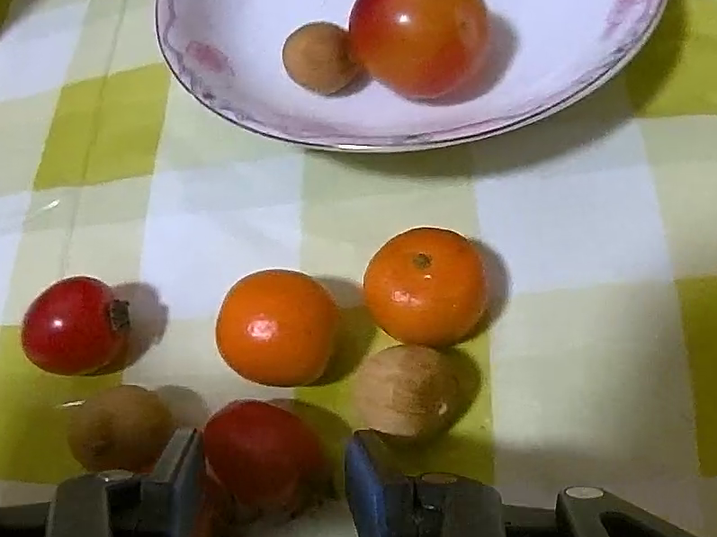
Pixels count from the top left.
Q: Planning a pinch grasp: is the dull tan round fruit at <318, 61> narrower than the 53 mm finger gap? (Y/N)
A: Y.
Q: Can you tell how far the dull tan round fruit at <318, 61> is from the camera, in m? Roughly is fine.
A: That's 0.21 m.
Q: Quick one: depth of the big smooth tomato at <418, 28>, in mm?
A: Depth: 183 mm.
